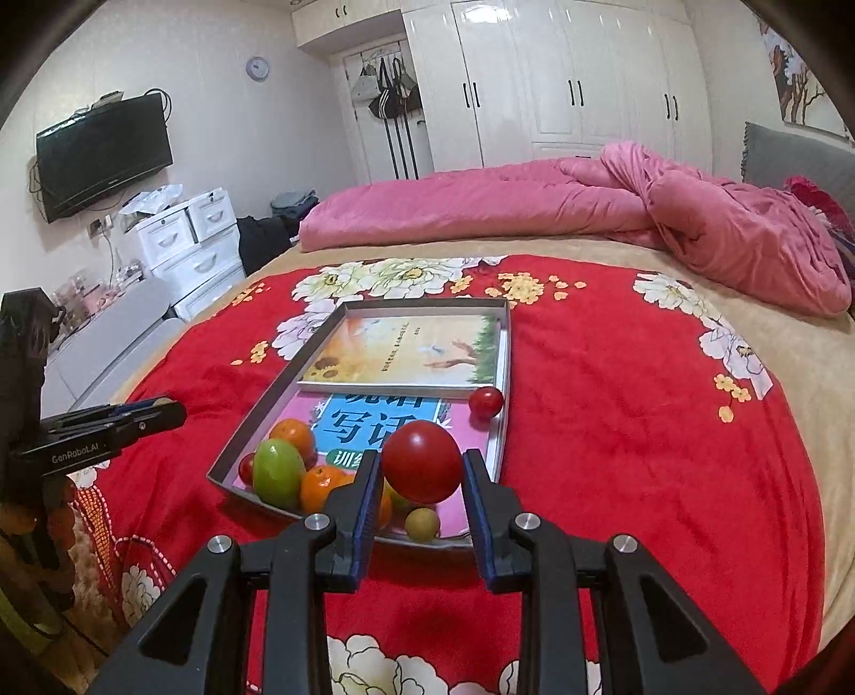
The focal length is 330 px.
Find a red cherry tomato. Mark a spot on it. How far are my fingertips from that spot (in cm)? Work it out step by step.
Where the fingertips would meet: at (426, 464), depth ≈ 12.9 cm
Red cherry tomato: at (420, 459), depth ≈ 11.0 cm
Ahead = object depth - fingertip depth = 11.0 - 12.9 = -1.9 cm
Right of the fingertips ≈ -0.2 cm
Down from the fingertips ≈ -0.7 cm
Total distance = sqrt(ahead^2 + right^2 + down^2) = sqrt((-1.9)^2 + (-0.2)^2 + (-0.7)^2) = 2.0 cm
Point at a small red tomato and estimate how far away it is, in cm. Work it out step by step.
Pixel: (485, 401)
Edges: (471, 412), (501, 392)
Size in the image = sqrt((501 - 471)^2 + (412 - 392)^2) = 36 px
Physical size ≈ 3.0 cm
Depth = focal length * physical size / size in the image = 330 * 3.0 / 36 = 27.5 cm
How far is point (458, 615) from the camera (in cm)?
15.5
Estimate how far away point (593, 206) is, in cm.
59.1
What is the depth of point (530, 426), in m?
0.258
